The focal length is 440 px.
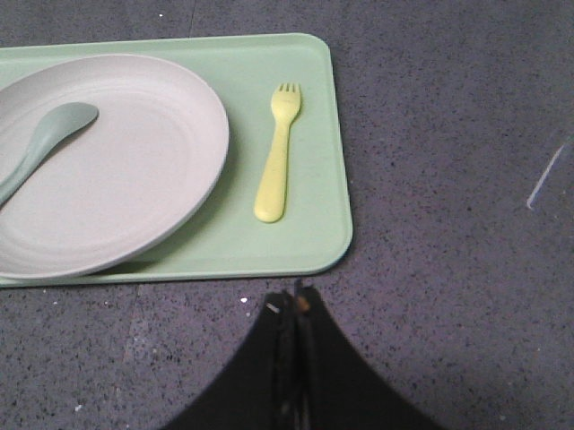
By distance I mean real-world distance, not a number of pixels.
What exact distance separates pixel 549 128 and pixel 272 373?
38.1 centimetres

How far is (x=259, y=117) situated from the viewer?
393 millimetres

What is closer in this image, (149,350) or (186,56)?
(149,350)

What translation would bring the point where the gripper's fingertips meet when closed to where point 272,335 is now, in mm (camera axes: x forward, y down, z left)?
(-28, -6, 5)

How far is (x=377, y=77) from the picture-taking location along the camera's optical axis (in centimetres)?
42.2

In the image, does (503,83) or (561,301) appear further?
(503,83)

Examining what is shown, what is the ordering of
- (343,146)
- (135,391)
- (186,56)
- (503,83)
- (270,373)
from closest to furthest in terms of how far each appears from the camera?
(270,373) → (135,391) → (343,146) → (503,83) → (186,56)

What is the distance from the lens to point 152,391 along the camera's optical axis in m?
0.263

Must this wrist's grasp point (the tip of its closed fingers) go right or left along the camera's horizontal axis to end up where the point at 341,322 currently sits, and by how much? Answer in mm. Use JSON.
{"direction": "right", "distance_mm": 33}

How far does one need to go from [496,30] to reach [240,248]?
354 millimetres

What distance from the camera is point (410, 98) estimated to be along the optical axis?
0.402 meters

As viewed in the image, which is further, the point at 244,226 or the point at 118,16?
the point at 118,16

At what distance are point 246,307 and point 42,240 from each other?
0.527 feet

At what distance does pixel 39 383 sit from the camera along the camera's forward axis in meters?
0.269

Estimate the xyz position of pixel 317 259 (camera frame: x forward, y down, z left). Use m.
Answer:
(0.304, 0.038, -0.023)

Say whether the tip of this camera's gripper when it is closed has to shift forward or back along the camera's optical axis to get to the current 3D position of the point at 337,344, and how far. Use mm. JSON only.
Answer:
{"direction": "back", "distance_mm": 32}

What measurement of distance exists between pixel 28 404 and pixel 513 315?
29.9 centimetres

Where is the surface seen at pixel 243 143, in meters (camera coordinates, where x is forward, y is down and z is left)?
(0.376, -0.052, 0.035)

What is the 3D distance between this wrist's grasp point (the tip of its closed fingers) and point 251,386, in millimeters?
45

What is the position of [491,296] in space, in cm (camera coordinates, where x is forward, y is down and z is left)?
(28.8, 5.9, -13.4)

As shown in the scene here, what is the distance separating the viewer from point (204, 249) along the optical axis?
316 mm

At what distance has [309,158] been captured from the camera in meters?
0.362

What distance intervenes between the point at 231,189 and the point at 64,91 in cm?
19.2

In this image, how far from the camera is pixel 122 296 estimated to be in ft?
0.986

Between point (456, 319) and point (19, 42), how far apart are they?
1.677ft

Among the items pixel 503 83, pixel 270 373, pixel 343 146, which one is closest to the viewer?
pixel 270 373

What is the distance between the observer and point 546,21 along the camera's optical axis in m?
0.460
